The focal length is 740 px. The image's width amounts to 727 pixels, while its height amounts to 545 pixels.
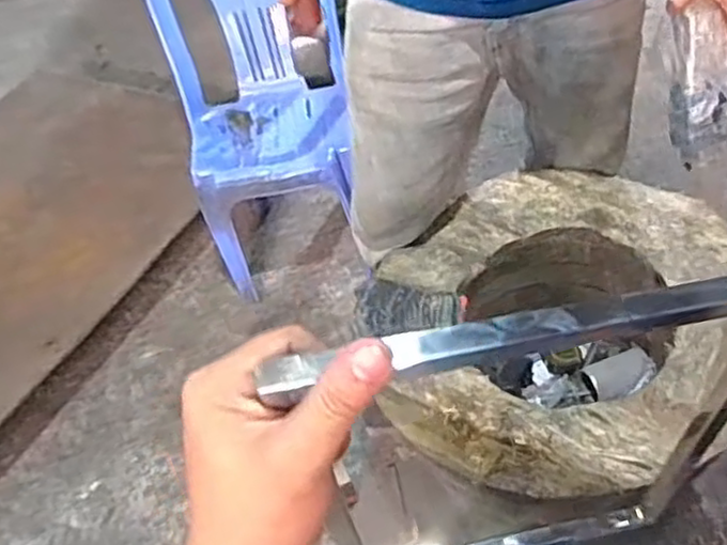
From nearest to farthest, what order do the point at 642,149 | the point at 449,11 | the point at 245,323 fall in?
the point at 449,11
the point at 245,323
the point at 642,149

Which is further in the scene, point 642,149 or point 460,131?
point 642,149

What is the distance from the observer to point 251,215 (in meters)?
1.840

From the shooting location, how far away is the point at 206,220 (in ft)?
4.861

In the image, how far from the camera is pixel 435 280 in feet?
3.451

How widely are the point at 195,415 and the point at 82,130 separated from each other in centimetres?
159.6

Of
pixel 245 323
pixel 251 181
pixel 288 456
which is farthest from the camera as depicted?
pixel 245 323

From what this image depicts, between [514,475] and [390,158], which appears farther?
[390,158]

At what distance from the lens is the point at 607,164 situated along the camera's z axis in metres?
1.111

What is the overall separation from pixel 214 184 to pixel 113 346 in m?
0.427

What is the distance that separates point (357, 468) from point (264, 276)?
0.550 metres

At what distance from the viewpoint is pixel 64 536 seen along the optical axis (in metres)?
1.300

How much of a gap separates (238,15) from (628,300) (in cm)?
138.2

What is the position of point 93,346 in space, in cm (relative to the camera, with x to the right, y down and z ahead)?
(-52.3, 15.4, 158.0)

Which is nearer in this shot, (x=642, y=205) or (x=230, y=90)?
(x=642, y=205)

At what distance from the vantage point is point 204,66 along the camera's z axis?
157.7cm

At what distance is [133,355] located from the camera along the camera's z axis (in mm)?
1588

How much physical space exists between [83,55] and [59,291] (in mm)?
1170

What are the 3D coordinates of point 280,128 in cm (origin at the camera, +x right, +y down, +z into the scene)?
(-15.2, -27.9, 154.2)

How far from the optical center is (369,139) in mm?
1024

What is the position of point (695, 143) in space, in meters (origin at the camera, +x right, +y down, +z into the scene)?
(0.464, -0.181, 0.991)

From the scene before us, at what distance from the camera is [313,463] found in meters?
0.286

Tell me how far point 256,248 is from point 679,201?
979 mm
